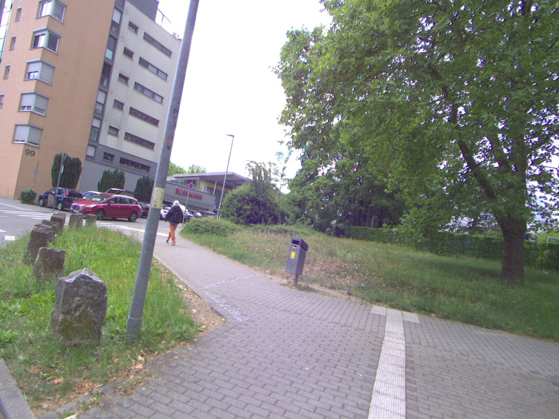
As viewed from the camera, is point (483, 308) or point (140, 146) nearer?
point (483, 308)

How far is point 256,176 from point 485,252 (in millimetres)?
14022

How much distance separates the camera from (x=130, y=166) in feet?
125

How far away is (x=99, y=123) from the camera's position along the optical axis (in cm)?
3441

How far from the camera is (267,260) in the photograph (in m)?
11.9

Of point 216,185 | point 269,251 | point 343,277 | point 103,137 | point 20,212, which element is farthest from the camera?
point 216,185

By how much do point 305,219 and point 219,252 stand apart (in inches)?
633

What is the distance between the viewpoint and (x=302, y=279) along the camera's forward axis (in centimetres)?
954

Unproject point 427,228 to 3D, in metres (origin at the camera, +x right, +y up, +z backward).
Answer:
(5.55, -0.69, -13.28)

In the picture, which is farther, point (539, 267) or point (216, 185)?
point (216, 185)

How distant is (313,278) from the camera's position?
9725mm

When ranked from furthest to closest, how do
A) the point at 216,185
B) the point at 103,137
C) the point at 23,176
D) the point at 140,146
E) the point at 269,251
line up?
the point at 216,185, the point at 140,146, the point at 103,137, the point at 23,176, the point at 269,251

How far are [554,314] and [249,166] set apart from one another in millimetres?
18728

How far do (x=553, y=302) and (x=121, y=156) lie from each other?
124 ft

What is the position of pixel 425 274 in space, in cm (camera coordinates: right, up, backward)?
(487, -209, -1170)

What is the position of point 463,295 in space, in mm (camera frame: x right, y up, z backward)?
(4778, -2148, -9150)

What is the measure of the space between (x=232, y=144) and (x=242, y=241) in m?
9.38

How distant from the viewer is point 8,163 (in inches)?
1162

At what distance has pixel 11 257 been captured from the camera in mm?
6452

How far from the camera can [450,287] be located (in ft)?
31.2

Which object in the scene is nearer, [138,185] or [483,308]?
[483,308]

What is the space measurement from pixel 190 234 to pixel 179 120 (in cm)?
1471

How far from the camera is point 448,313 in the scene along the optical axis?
24.6 feet
